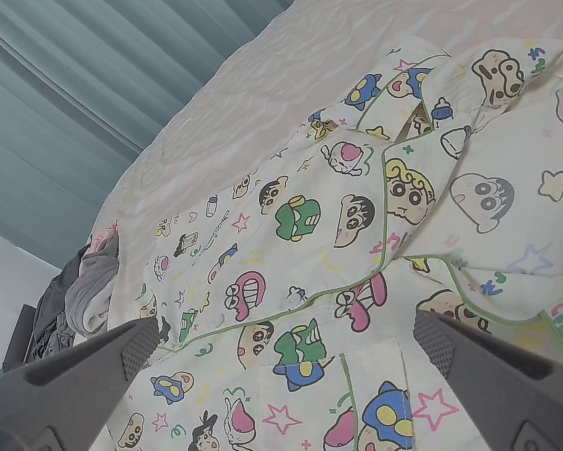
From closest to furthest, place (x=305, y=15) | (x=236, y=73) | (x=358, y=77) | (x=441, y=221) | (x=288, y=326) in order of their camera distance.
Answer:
(x=441, y=221), (x=288, y=326), (x=358, y=77), (x=305, y=15), (x=236, y=73)

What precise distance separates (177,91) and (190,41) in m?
0.28

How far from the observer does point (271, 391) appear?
199 mm

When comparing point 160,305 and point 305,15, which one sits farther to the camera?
point 305,15

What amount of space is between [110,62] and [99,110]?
29.8 cm

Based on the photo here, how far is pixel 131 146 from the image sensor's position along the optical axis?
1.50 meters

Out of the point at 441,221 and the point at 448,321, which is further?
the point at 441,221

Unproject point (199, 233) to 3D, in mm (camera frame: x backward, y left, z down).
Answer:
(-403, 123, 14)

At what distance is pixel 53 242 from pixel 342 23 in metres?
2.55

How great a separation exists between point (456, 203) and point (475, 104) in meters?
0.08

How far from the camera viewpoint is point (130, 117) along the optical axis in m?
1.38

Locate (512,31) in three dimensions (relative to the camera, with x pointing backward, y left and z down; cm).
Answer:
(-18.0, -23.7, -18.5)

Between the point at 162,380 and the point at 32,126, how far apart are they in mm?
1888

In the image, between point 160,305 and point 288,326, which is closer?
point 288,326

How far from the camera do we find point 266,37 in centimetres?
84.5

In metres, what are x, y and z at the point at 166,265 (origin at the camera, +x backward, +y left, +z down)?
(-0.419, 0.182, 0.067)

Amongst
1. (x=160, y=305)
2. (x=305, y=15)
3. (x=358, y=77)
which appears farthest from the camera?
(x=305, y=15)

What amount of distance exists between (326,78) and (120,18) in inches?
52.85

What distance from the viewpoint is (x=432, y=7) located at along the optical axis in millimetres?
282

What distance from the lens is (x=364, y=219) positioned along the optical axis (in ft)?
0.70

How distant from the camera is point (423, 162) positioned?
0.18 meters

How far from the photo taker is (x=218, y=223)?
1.245 feet

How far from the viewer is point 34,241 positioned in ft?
6.01
